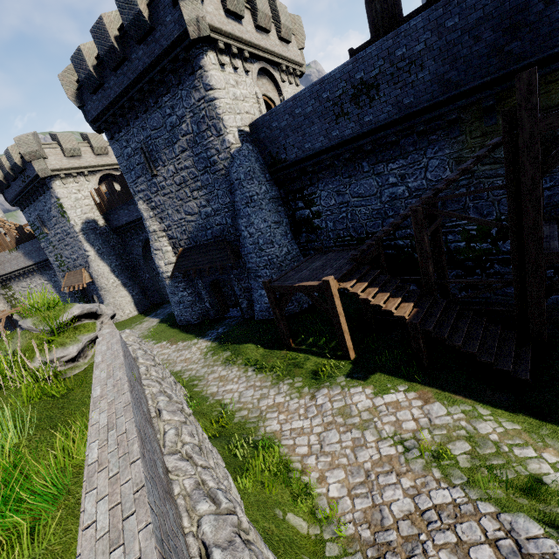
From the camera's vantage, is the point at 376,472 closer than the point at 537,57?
Yes

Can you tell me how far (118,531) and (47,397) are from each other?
4.17 metres

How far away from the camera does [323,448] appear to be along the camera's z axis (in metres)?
7.16

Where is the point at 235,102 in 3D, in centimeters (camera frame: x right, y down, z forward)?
(-220, -881, 1393)

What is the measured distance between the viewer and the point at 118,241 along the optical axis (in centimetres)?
2803

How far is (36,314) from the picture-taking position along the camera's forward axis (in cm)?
712

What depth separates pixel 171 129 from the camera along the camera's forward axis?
15219 millimetres

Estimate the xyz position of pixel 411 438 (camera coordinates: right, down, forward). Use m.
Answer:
(3.12, 3.76, 6.59)

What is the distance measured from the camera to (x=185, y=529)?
9.65 feet

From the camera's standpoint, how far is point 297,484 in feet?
20.7

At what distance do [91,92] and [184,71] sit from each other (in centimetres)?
682

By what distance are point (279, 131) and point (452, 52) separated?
23.9ft

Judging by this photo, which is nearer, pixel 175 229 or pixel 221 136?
pixel 221 136

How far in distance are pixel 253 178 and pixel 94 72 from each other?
10.8 metres

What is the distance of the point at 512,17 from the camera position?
7.57m

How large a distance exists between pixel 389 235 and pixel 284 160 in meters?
6.36

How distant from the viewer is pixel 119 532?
2.04 meters

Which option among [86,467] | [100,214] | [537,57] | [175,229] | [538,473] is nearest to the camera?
[86,467]

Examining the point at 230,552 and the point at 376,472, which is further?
the point at 376,472

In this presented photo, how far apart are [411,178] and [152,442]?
12005 millimetres

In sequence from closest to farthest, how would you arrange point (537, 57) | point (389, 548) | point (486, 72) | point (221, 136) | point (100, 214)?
point (389, 548), point (537, 57), point (486, 72), point (221, 136), point (100, 214)

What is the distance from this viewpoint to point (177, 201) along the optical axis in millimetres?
17250

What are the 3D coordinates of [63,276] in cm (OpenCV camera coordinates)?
(-2404, -34, 3108)
